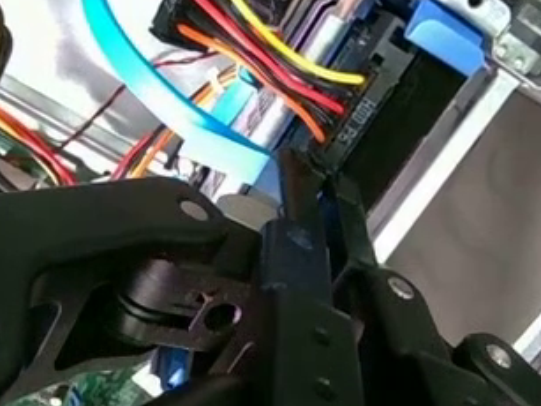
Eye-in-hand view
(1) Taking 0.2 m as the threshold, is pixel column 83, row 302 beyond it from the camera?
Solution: Nope.
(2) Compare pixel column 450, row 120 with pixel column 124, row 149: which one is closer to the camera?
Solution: Pixel column 450, row 120.
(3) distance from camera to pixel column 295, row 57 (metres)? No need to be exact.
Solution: 0.15 m.
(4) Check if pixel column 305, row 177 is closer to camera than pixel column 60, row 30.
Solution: Yep.
